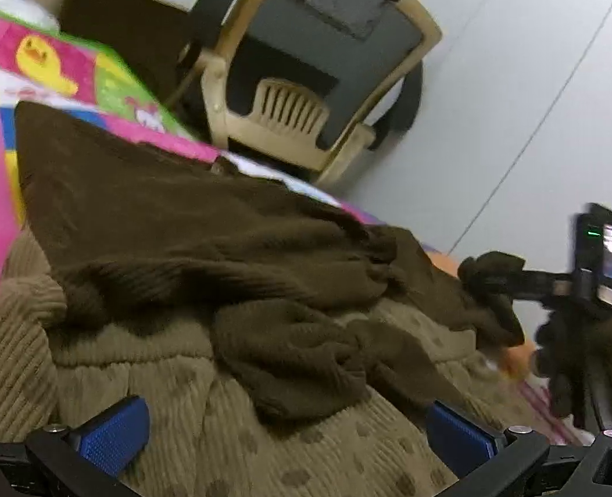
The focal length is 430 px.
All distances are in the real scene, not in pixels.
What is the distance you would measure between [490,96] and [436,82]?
196 mm

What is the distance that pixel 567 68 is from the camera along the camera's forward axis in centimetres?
78.0

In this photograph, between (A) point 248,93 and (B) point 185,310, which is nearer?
(B) point 185,310

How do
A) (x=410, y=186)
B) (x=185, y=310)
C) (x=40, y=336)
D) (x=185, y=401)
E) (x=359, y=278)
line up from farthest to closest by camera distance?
1. (x=410, y=186)
2. (x=359, y=278)
3. (x=185, y=310)
4. (x=185, y=401)
5. (x=40, y=336)

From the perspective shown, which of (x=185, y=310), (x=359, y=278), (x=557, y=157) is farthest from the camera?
(x=557, y=157)

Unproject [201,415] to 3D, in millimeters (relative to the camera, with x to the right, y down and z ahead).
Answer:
(-37, 58, 142)

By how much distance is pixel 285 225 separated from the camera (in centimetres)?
28.4

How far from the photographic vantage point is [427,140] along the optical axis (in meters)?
1.094

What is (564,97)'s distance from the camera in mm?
785

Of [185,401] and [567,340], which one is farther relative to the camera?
[567,340]

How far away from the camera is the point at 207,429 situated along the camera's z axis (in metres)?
0.141

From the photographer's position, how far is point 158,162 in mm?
280

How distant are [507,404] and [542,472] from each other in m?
0.231

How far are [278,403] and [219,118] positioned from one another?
0.866 meters

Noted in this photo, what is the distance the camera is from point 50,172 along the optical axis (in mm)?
200

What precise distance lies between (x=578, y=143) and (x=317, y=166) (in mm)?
625

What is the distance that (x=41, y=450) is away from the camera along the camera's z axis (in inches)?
2.86

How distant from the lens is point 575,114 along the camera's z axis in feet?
2.487

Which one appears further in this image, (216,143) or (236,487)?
(216,143)

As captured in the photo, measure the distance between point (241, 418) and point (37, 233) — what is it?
0.114 m

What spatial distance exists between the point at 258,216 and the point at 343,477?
0.628 ft

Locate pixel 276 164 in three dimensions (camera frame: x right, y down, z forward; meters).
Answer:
(-0.072, -0.207, 1.064)

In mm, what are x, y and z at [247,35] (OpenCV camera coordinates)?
(-127, -489, 906)
